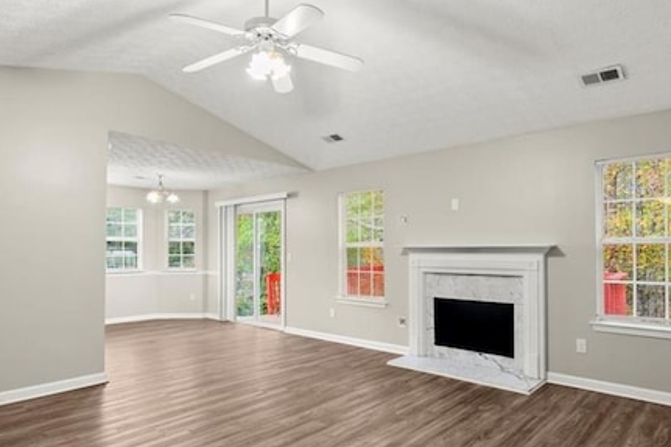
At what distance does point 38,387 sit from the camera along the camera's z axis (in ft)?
12.8

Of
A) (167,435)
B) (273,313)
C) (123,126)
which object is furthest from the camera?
(273,313)

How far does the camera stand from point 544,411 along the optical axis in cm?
349

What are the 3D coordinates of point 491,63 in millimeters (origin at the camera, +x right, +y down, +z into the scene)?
(1225, -1252, 3660)

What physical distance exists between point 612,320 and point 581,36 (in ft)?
8.13

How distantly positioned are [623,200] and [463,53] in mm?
2018

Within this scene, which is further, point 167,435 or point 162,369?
point 162,369

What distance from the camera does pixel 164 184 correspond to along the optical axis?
7.85 metres

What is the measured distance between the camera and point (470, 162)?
5064 mm

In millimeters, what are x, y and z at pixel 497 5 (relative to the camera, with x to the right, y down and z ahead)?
(1032, -1382, 2989)

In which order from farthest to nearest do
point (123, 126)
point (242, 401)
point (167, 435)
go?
point (123, 126), point (242, 401), point (167, 435)

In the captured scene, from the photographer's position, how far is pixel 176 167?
6.37 m

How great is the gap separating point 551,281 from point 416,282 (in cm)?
151

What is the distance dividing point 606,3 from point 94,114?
4.23m

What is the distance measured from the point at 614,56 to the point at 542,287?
2093mm

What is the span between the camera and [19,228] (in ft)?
12.8

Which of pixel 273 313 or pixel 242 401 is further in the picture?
pixel 273 313

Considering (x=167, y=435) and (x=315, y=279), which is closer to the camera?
(x=167, y=435)

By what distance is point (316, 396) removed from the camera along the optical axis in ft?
12.7

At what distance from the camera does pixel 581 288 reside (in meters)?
4.20

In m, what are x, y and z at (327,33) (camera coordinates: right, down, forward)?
(-0.06, -1.46, 3.62)

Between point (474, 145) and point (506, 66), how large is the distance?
1.45 metres

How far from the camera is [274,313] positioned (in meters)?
7.97
